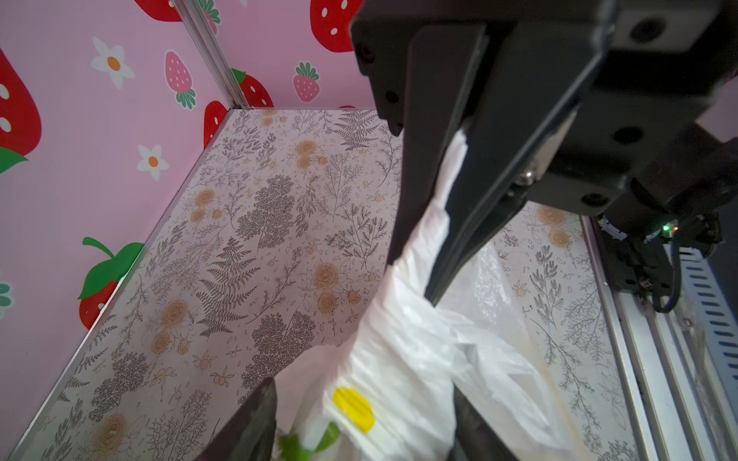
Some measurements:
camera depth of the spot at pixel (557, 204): 0.104 m
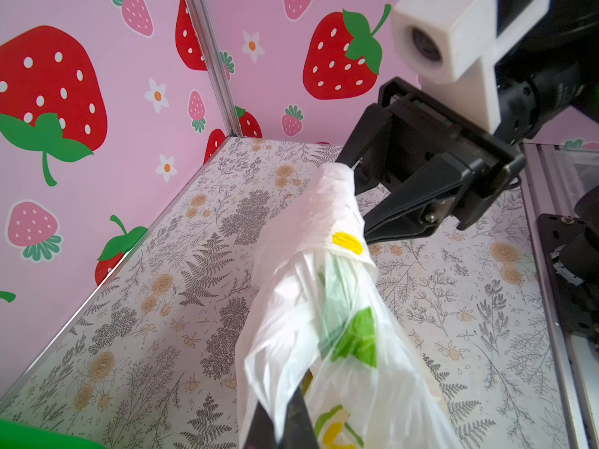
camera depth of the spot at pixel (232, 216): 0.549 m
